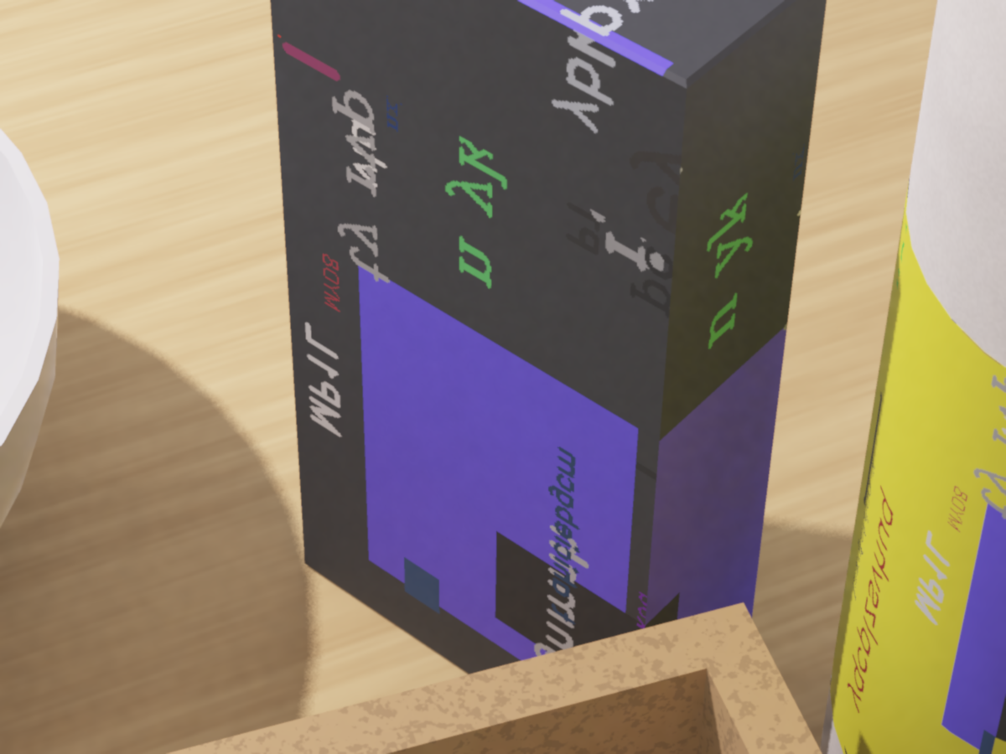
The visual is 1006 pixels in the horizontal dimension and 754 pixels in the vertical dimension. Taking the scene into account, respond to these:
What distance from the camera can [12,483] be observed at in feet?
1.614

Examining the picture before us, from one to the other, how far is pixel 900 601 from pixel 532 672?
61 mm

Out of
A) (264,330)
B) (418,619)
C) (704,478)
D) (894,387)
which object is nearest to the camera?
(894,387)

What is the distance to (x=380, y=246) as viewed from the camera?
474mm

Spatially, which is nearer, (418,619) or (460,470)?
(460,470)

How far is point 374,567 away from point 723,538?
79 mm

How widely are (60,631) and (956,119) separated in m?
0.245

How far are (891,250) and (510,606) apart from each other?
16.1cm

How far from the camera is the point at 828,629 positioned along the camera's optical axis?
548 mm

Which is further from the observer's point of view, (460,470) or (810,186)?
(810,186)

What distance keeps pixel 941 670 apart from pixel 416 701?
0.084m

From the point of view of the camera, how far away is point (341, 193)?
0.472 m

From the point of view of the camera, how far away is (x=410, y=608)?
1.767ft

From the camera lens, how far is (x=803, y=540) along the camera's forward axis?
0.564 meters

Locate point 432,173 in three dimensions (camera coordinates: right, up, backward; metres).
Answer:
(-0.012, 0.034, -0.451)

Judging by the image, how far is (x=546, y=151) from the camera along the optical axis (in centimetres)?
42.8

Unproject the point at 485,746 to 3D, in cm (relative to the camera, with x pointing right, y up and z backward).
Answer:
(-0.3, -6.0, -44.0)

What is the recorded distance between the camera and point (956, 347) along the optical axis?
0.390 metres

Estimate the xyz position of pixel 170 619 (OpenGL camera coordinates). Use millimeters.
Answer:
(-67, -49, -548)

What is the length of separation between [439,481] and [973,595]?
0.405 feet

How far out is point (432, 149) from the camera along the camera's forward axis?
1.469 feet

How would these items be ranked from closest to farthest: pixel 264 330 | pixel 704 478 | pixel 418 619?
pixel 704 478 < pixel 418 619 < pixel 264 330
